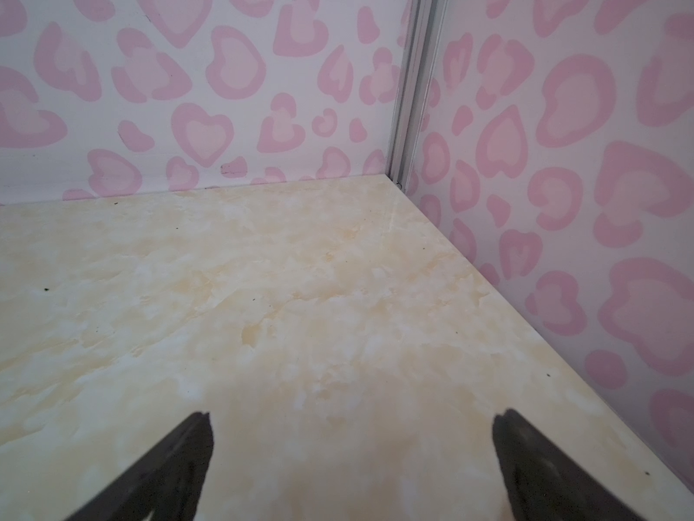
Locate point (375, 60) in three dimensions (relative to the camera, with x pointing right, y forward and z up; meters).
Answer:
(0.041, 0.414, 0.265)

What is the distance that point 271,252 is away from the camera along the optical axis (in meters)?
0.310

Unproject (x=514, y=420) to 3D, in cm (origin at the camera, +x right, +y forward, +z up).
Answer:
(4.9, 8.4, -4.4)

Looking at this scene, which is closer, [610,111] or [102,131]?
[610,111]

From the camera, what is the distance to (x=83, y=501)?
5.95 inches

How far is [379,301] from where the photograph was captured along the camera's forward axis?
27.2cm

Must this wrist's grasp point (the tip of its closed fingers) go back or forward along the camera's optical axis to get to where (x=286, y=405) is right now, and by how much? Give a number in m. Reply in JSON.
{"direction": "forward", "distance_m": 0.101}

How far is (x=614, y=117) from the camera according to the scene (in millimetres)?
238

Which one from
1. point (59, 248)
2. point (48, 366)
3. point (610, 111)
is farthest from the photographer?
point (59, 248)

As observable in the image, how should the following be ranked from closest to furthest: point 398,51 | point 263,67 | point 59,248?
point 59,248 < point 263,67 < point 398,51

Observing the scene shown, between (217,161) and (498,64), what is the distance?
0.373 m

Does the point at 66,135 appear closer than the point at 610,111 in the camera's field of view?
No

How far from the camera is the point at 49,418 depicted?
0.584 ft

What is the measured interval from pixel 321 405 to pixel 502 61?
1.228ft

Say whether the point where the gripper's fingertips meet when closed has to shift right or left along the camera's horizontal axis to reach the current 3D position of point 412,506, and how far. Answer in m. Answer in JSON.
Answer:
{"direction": "right", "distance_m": 0.036}

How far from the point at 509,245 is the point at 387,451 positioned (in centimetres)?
27.2

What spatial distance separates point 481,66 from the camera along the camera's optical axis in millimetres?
346

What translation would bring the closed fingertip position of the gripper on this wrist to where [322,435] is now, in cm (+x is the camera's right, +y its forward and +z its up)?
(-1.6, 9.0, -5.2)

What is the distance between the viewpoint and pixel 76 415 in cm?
18.0

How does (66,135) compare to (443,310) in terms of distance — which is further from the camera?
(66,135)

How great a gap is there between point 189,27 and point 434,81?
317mm

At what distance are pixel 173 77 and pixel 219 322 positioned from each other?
29.0cm

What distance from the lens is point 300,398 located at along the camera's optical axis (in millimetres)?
200

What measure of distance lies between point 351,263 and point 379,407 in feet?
0.471

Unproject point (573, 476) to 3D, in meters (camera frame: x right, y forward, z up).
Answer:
(0.051, 0.064, -0.046)

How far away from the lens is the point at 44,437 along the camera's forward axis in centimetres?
17.1

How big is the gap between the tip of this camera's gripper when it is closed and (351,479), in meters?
0.100
